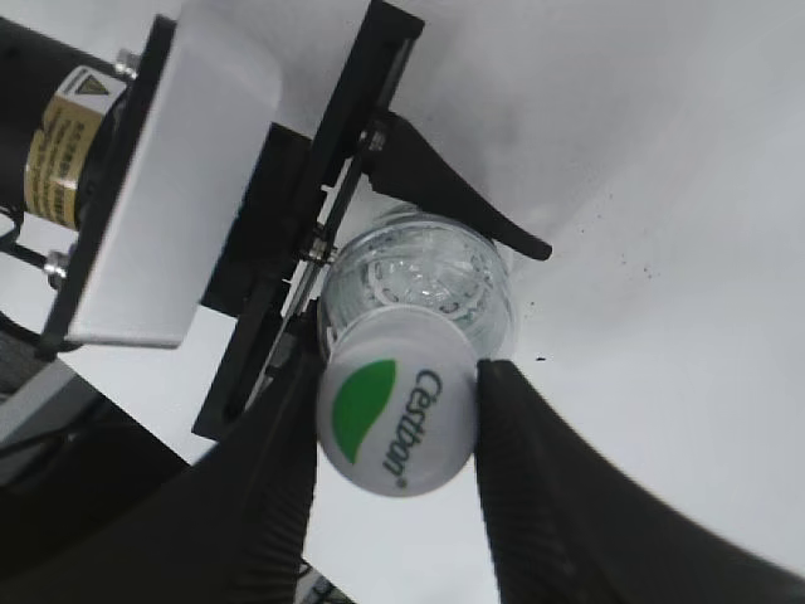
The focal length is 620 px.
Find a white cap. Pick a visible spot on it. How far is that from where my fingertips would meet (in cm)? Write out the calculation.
Where the fingertips would meet: pixel (399, 408), depth ≈ 12.1 cm
White cap: pixel (398, 405), depth ≈ 11.0 cm
Ahead = object depth - fingertip depth = 11.0 - 12.1 = -1.1 cm
Right of the fingertips ≈ 0.0 cm
Down from the fingertips ≈ -0.3 cm
Straight-line distance = √(ahead² + right² + down²) = √((-1.1)² + 0.0² + (-0.3)²) = 1.1 cm
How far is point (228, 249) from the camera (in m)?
0.18
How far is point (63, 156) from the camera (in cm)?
17.7
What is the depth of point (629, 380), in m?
0.28
